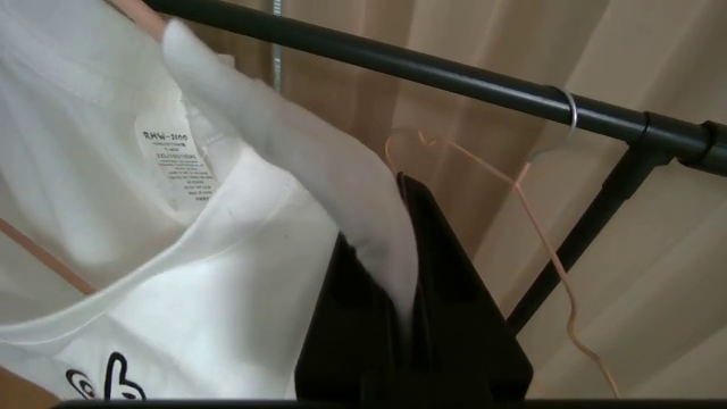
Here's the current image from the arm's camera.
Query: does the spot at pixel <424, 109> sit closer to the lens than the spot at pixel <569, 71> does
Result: no
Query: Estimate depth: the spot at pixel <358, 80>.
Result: around 53.8 cm
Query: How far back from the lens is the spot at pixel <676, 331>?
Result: around 61.1 cm
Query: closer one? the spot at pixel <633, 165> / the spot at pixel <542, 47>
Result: the spot at pixel <633, 165>
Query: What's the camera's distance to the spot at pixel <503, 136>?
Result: around 51.9 cm
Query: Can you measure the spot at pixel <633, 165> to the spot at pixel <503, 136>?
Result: around 24.5 cm
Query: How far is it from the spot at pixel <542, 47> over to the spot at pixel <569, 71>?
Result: around 4.3 cm
